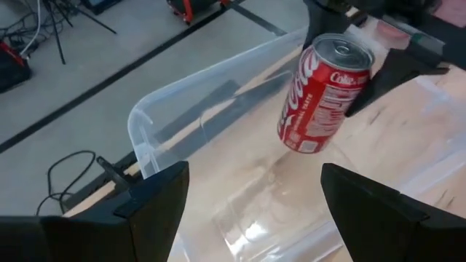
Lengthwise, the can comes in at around 5 in.
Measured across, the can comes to 2 in.
